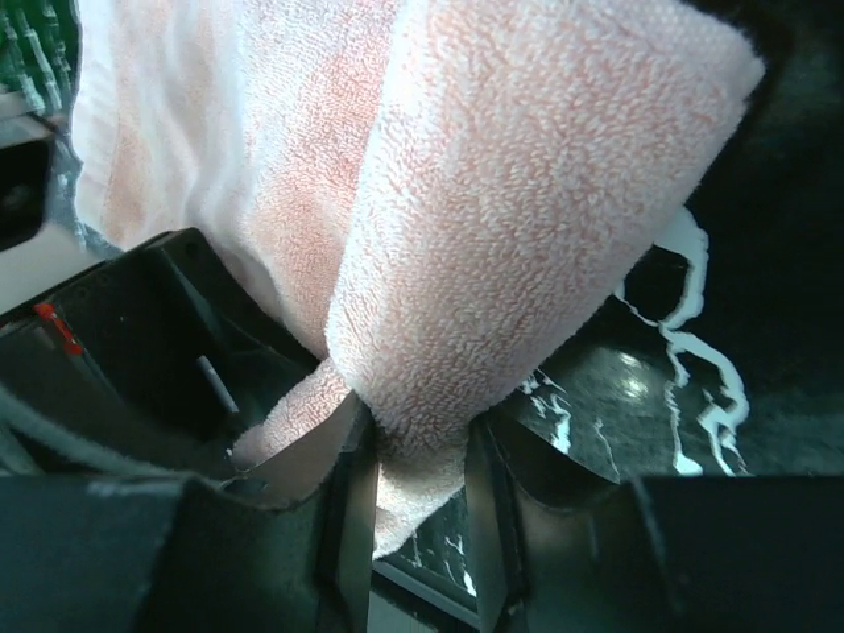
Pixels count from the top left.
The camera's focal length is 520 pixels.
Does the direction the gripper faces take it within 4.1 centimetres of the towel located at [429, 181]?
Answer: No
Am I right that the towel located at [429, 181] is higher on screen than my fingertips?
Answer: Yes
